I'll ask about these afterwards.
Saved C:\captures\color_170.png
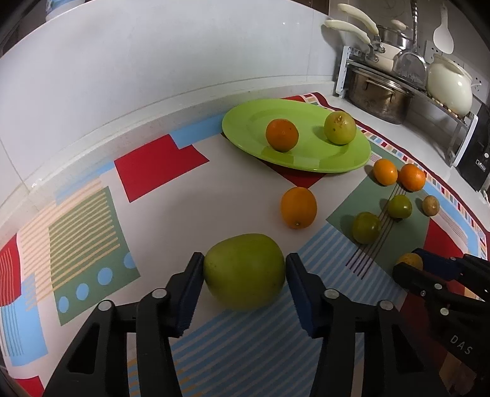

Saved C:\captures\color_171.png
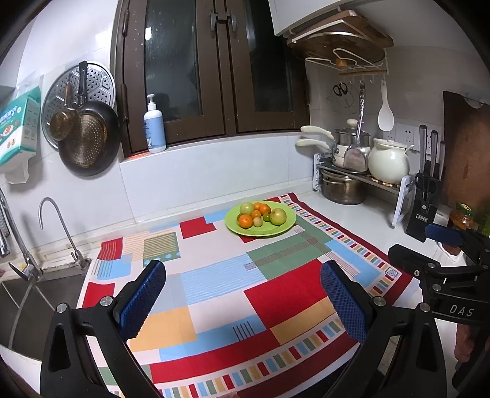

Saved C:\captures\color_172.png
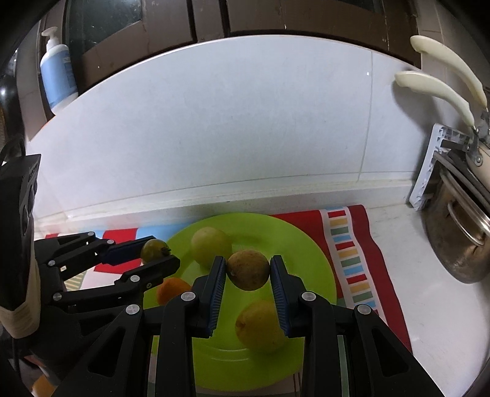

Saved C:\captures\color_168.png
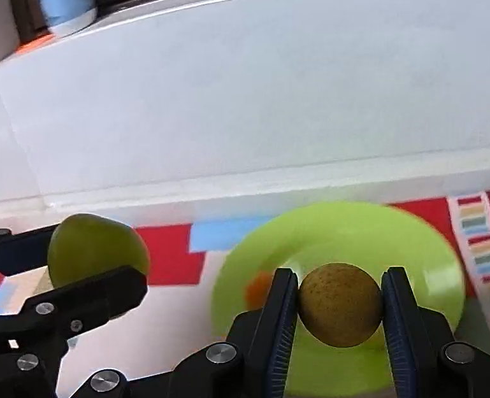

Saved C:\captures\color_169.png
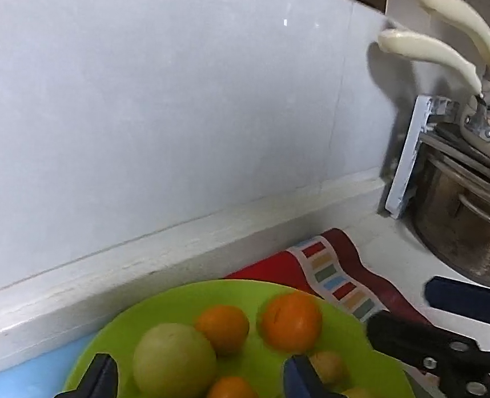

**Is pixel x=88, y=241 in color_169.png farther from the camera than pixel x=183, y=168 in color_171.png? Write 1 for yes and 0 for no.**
0

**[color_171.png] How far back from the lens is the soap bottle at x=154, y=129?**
18.9 inches

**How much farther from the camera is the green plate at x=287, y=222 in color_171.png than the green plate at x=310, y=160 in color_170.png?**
13.1 inches

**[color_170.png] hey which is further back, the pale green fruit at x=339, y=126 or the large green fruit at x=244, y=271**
The pale green fruit

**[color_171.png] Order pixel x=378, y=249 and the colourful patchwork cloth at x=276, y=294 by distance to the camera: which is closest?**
The colourful patchwork cloth at x=276, y=294

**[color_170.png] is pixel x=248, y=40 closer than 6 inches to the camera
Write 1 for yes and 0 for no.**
0

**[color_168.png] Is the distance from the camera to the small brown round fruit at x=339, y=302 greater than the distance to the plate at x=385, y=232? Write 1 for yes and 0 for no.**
0

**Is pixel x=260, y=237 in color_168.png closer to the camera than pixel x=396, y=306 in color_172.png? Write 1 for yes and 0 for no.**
0

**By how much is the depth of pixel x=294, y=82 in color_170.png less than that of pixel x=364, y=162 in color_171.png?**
6.1 inches

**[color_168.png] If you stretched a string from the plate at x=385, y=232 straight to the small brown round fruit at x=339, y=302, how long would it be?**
11.1 inches

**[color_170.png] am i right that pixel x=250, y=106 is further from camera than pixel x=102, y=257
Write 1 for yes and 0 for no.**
1

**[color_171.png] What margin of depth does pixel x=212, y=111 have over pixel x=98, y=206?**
4.4 inches

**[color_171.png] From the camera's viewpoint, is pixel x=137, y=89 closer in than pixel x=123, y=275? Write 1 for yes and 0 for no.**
0

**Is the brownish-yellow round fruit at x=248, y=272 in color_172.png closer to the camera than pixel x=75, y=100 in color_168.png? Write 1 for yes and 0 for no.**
1

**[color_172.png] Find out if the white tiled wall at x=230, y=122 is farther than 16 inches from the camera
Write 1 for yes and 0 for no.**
0

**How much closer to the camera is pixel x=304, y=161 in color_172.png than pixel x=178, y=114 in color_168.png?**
6.4 inches

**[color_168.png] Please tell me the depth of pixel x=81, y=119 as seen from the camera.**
16.6 inches

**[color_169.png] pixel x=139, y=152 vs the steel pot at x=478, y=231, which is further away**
The steel pot at x=478, y=231

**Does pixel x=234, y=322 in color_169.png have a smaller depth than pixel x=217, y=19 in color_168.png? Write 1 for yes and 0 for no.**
1

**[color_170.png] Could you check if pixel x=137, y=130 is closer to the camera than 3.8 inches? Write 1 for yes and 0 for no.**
0

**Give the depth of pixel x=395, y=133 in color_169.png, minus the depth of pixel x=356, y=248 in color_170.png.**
11.0 inches

